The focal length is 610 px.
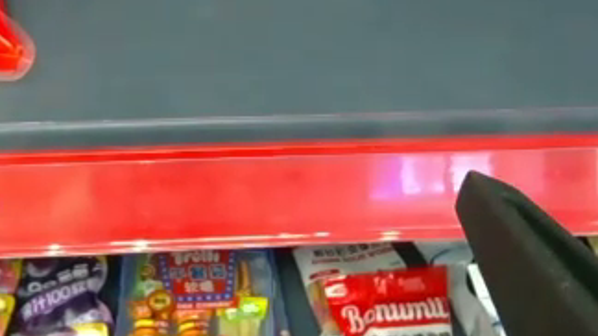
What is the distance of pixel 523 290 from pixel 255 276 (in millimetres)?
453

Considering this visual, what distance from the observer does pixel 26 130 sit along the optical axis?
0.699ft

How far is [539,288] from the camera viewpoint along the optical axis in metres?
0.103

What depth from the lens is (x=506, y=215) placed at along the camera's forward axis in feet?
0.383

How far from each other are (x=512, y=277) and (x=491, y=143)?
0.145 metres

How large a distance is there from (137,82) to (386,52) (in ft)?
0.349

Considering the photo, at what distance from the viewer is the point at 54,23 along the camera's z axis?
262 mm

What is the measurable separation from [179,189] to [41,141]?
0.056 m

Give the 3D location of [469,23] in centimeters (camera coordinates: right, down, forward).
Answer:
(7.4, -6.4, 29.4)

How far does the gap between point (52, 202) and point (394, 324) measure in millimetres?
392

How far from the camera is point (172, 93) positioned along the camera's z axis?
23.6cm

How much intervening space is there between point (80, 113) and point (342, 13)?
132mm

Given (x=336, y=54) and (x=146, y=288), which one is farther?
(x=146, y=288)

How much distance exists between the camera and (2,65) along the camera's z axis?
217 mm

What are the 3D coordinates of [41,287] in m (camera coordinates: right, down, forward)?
(-0.239, 0.111, 0.527)

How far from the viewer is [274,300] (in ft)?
1.773

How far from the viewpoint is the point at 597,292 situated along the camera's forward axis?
98 millimetres

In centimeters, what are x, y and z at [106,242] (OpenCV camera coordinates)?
(-7.9, 3.0, 23.7)

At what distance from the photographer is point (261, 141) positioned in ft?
0.773

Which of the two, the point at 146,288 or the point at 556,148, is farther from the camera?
the point at 146,288
